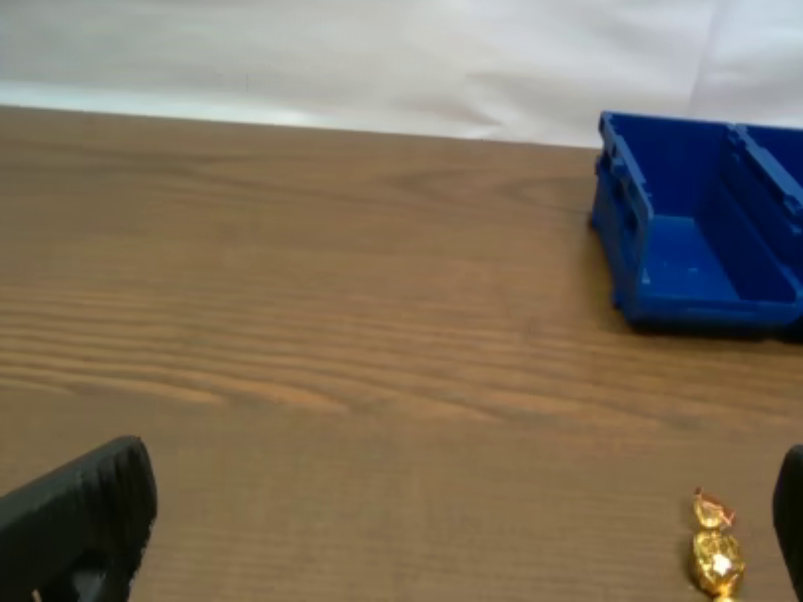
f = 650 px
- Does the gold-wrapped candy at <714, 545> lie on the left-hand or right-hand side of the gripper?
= right
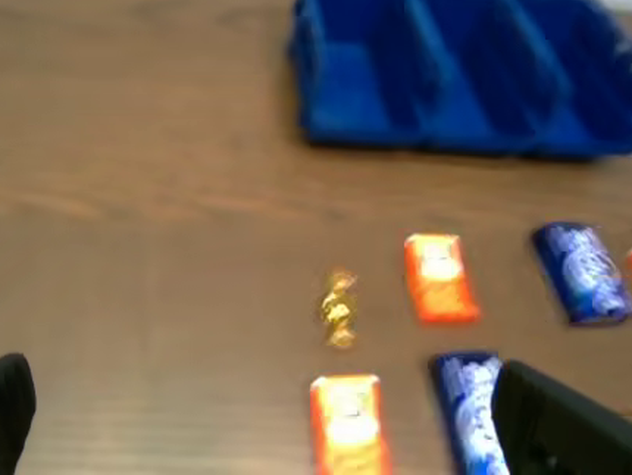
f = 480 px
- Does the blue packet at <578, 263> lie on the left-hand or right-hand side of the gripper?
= right
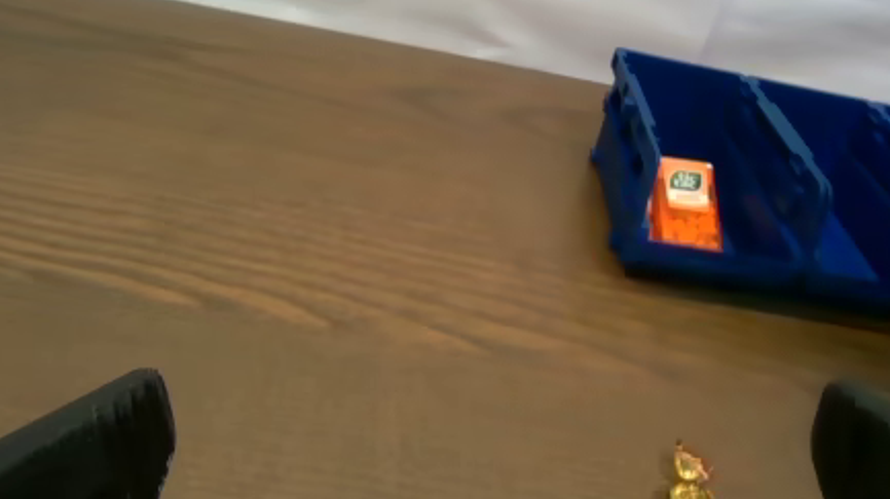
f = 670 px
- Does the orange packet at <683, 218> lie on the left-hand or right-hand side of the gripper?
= right
